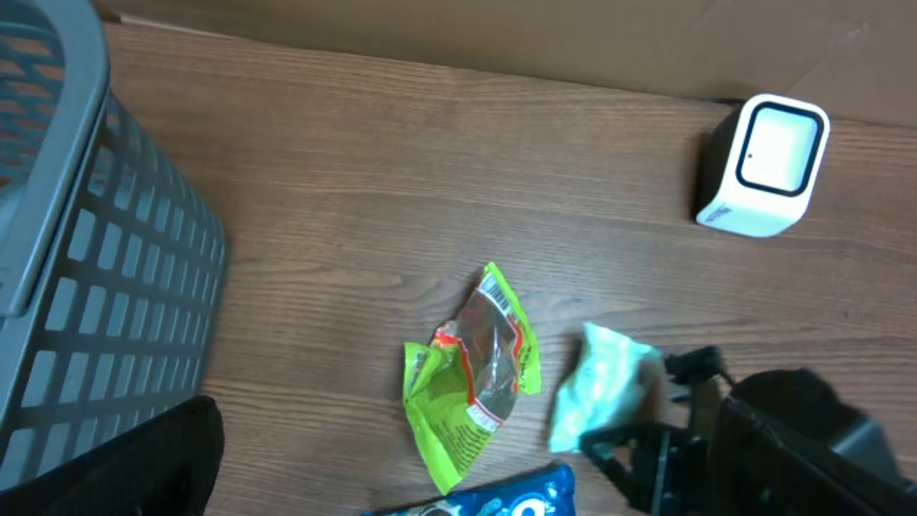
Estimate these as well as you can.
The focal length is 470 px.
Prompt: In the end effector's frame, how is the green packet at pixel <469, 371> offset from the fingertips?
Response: right 7 mm, then down 196 mm, then forward 253 mm

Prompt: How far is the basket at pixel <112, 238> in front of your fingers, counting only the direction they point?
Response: 175 mm

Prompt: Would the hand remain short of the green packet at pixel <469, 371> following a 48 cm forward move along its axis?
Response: no

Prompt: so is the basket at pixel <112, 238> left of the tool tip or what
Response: yes

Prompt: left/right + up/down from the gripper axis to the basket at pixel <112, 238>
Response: left 203 mm, then down 35 mm

